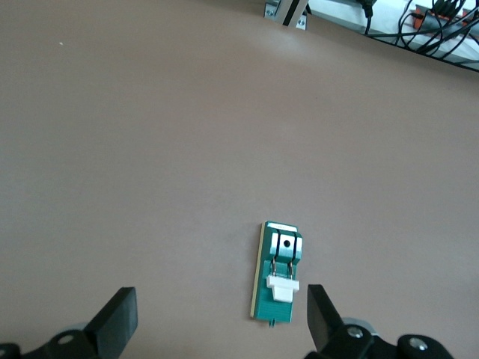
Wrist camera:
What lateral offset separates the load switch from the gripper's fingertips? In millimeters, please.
Right by 54 mm.
